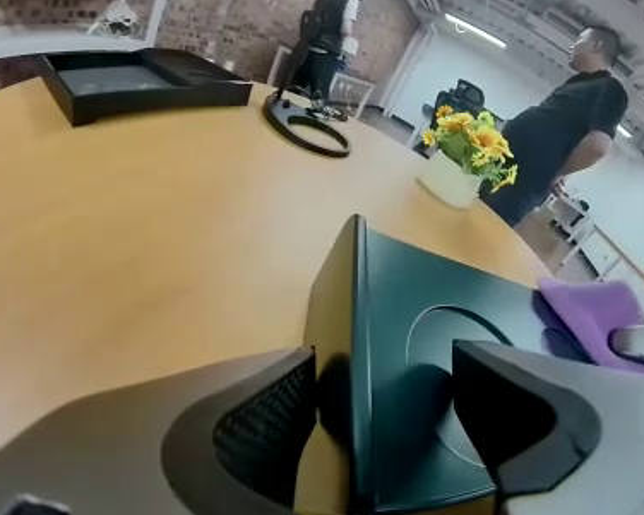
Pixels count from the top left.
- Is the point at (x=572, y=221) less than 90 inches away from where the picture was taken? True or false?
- false
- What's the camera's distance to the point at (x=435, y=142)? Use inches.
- 16.8 inches
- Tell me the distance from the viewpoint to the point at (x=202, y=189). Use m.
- 0.251 metres
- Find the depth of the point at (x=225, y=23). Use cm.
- 178.5 centimetres
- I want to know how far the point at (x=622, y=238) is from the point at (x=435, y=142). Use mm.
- 5182 millimetres
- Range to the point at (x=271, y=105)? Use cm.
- 44.0 centimetres
